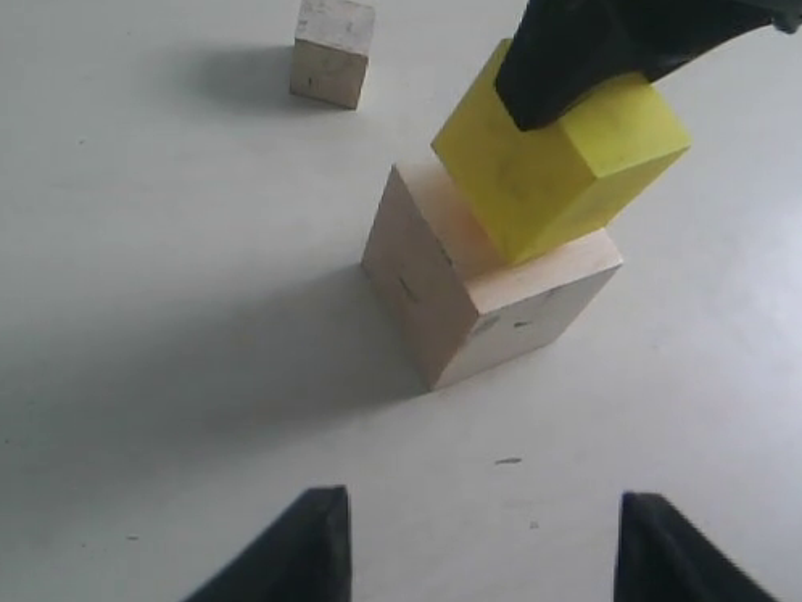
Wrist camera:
Measured from the fingertips in the gripper frame, the smallest pale cube @ <335, 45> lies 79 mm to the left, 69 mm up and 340 mm forward.
